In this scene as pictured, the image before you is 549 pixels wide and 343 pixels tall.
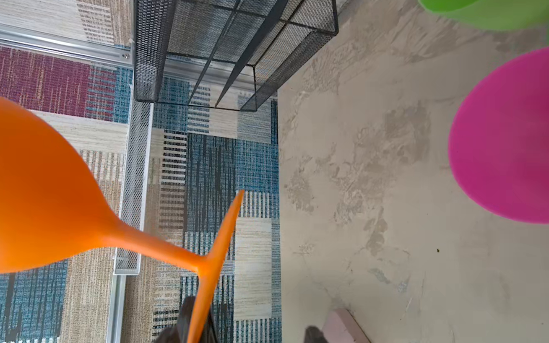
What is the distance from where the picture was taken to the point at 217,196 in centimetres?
76.4

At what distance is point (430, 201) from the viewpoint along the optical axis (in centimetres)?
39.4

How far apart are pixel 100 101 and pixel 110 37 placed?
0.473 ft

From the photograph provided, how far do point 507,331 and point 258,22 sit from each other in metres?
0.60

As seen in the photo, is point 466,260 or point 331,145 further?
point 331,145

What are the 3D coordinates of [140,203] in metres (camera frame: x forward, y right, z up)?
(0.614, -0.310, -0.070)

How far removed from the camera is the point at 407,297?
408 millimetres

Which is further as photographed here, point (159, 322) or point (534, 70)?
point (159, 322)

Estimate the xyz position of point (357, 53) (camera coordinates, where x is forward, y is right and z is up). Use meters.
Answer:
(0.541, 0.145, 0.197)

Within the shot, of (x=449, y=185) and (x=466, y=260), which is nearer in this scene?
(x=466, y=260)

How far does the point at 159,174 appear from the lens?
2.308 feet

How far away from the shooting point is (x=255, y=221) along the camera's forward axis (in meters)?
0.80

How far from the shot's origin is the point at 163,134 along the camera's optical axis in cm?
72.6

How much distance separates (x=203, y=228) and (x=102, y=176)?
27.6 cm

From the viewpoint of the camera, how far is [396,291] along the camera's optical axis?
42.5 centimetres

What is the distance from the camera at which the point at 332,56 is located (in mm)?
608

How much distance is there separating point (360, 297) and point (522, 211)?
35.5 cm

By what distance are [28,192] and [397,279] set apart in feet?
1.46

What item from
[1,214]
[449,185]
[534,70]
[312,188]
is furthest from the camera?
[312,188]

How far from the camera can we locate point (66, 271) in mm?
569

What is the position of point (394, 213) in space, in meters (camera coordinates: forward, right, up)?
(0.439, 0.172, -0.059)

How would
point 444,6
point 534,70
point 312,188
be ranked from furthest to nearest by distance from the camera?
point 312,188, point 444,6, point 534,70

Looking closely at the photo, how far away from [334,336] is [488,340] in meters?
0.23
